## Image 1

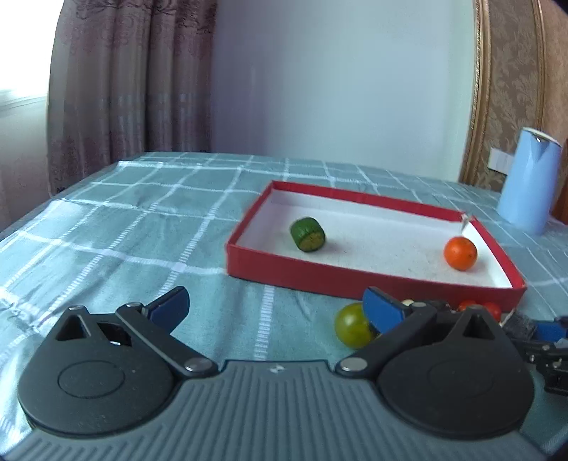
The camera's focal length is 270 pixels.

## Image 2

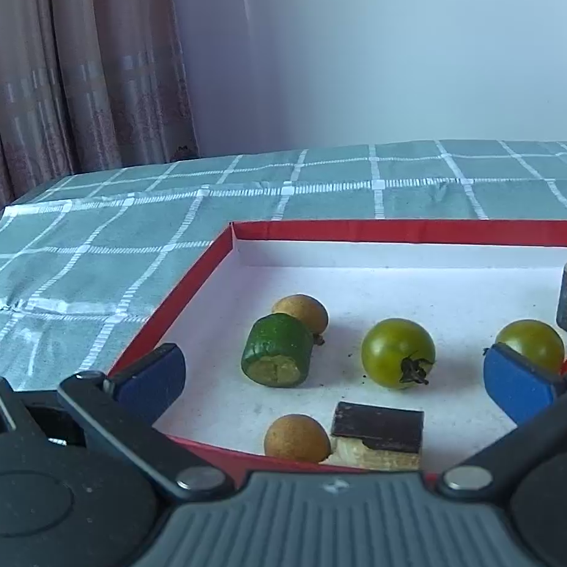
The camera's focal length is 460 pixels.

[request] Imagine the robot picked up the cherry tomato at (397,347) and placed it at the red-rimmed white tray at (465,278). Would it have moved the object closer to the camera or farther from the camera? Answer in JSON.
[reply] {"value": "farther"}
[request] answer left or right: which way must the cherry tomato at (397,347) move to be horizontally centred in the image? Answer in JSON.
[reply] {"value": "left"}
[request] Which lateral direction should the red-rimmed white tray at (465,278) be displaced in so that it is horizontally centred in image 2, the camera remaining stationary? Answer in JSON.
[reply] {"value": "left"}
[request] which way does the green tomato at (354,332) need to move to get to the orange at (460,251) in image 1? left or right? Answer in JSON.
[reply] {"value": "right"}
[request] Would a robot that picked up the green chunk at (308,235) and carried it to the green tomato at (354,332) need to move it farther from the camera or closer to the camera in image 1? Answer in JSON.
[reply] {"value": "closer"}
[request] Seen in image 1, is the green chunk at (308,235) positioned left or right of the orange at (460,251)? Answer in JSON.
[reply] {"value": "left"}
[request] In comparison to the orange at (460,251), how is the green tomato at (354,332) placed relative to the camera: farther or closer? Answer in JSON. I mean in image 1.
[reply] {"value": "closer"}
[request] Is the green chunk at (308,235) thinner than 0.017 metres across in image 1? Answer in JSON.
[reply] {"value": false}
